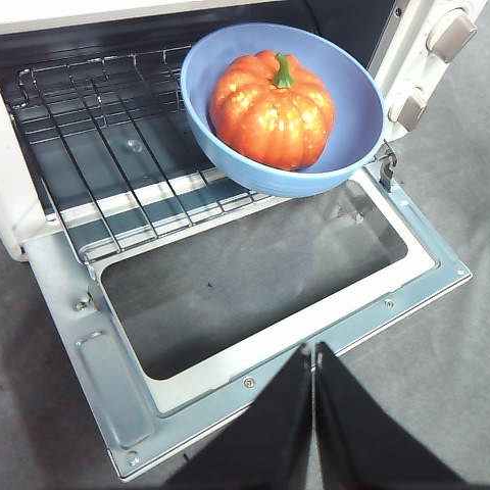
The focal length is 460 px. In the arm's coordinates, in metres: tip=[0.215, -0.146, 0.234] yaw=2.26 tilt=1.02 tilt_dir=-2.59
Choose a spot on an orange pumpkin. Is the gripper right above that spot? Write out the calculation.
Orange pumpkin: pixel (273, 109)
Where the gripper would land: (242, 485)
Error right in the picture ~ -0.012 m, after correcting for the viewing angle (in raw pixels, the point is right of the landing spot)
Error up in the picture ~ 0.193 m
Picture right, in the arm's axes = (cos(yaw), sin(yaw)) = (cos(2.26), sin(2.26)) = (-0.636, 0.772)
Picture up, in the arm's axes = (-sin(yaw), cos(yaw)) = (-0.772, -0.636)
Move = error right * picture right + error up * picture up = -0.012 * (-0.636, 0.772) + 0.193 * (-0.772, -0.636) = (-0.141, -0.132) m
Goal = tip + move = (0.215, -0.146) + (-0.141, -0.132) = (0.074, -0.278) m
Distance to move = sqrt((-0.141)**2 + (-0.132)**2) = 0.193 m
Lined up (within 0.02 m)? 0.193 >= 0.02, so no
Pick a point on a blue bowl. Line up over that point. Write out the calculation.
Blue bowl: pixel (359, 111)
Where the gripper would land: (242, 485)
Error right in the picture ~ 0.054 m
Error up in the picture ~ 0.233 m
Picture right, in the arm's axes = (cos(yaw), sin(yaw)) = (cos(2.26), sin(2.26)) = (-0.636, 0.772)
Picture up, in the arm's axes = (-sin(yaw), cos(yaw)) = (-0.772, -0.636)
Move = error right * picture right + error up * picture up = 0.054 * (-0.636, 0.772) + 0.233 * (-0.772, -0.636) = (-0.214, -0.107) m
Goal = tip + move = (0.215, -0.146) + (-0.214, -0.107) = (0.001, -0.253) m
Distance to move = sqrt((-0.214)**2 + (-0.107)**2) = 0.239 m
Lined up before moving (within 0.02 m)? 0.239 >= 0.02, so no
